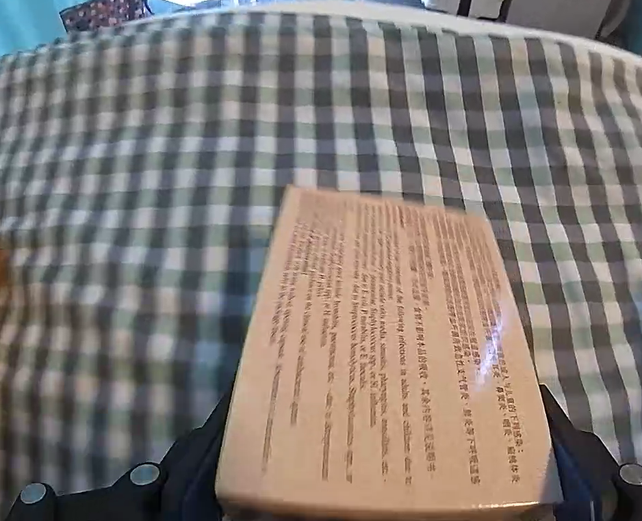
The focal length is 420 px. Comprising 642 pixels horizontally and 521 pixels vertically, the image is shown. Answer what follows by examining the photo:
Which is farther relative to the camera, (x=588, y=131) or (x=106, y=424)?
(x=588, y=131)

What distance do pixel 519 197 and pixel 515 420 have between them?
12.0cm

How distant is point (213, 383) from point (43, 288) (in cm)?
10.0

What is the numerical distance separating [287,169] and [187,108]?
2.61 inches

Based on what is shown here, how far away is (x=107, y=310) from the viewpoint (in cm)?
16.0

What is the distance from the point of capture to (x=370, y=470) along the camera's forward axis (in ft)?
0.24

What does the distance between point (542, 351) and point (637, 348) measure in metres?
0.05

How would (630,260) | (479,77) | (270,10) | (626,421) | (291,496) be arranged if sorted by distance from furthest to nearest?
(270,10) > (479,77) > (630,260) > (626,421) > (291,496)

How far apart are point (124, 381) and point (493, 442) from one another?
0.442 ft

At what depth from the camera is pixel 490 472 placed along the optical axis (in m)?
0.07

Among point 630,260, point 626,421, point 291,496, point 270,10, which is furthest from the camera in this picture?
point 270,10

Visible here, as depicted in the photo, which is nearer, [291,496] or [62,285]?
[291,496]

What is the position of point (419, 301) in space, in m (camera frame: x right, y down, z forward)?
(0.026, 0.011, 0.107)

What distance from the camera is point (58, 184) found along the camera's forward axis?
0.19 meters

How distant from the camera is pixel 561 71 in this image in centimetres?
17.5

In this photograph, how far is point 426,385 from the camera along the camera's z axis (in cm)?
8.9

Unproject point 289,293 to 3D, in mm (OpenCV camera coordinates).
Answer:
(-8, 8, 108)

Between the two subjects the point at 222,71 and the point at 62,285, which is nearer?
the point at 62,285

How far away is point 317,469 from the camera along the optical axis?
74mm

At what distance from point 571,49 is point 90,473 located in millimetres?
302

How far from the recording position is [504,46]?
0.18 metres

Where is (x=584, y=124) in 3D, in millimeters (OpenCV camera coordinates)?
(128, -71, 171)

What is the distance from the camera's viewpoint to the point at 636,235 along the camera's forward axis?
15.3cm
